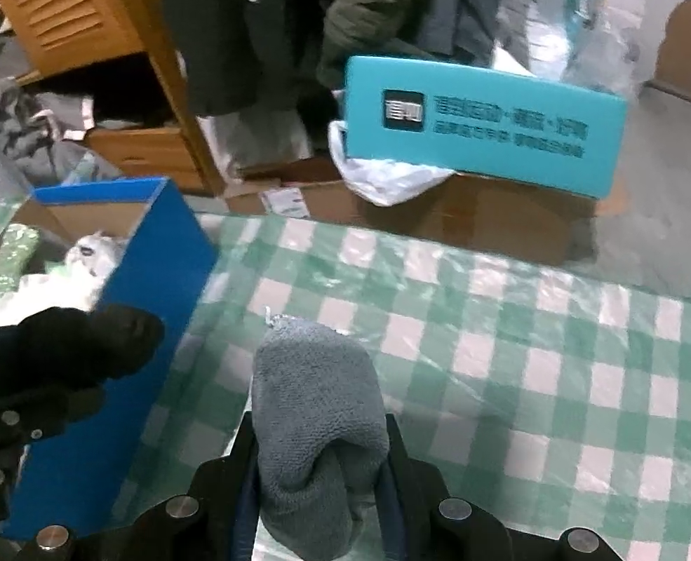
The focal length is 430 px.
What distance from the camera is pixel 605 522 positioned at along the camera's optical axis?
0.801 ft

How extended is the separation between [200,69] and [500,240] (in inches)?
20.40

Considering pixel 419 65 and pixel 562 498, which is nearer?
pixel 562 498

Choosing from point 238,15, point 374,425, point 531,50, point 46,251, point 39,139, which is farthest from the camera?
point 39,139

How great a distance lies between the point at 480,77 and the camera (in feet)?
1.440

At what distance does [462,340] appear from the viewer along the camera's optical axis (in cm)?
34.0

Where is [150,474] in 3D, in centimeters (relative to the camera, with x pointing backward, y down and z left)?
(-29.0, 15.0, 15.2)

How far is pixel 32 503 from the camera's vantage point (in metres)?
0.198

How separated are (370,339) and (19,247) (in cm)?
33.9

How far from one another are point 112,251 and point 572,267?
2.598 ft

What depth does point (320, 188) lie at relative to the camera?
2.504ft

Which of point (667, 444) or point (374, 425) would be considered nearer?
point (374, 425)

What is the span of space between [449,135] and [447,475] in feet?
1.244

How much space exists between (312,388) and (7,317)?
0.311 metres

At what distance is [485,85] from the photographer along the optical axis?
44.2 centimetres

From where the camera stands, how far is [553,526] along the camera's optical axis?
0.825 feet

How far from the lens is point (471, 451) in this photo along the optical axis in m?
0.294

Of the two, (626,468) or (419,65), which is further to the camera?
(419,65)

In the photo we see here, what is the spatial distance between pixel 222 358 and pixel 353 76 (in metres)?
0.360

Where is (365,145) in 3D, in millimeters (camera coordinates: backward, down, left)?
(-534, -172, -26)

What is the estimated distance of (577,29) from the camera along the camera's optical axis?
0.400 metres

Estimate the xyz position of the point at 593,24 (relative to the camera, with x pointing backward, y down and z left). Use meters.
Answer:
(-0.381, -0.305, -0.292)

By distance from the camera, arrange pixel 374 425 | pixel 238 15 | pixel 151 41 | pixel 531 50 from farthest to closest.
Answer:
pixel 151 41, pixel 238 15, pixel 531 50, pixel 374 425
